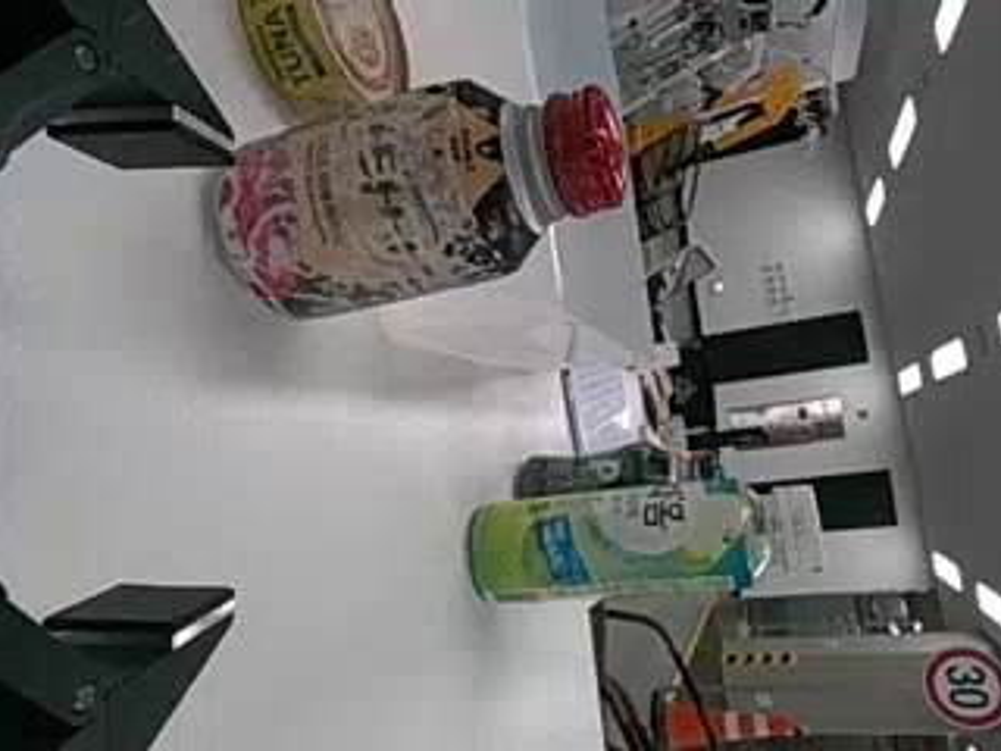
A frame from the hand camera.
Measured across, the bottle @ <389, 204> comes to 6.1 centimeters.
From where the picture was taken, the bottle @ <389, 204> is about 20.4 centimeters away.
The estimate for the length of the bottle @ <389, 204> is 13.5 centimeters.
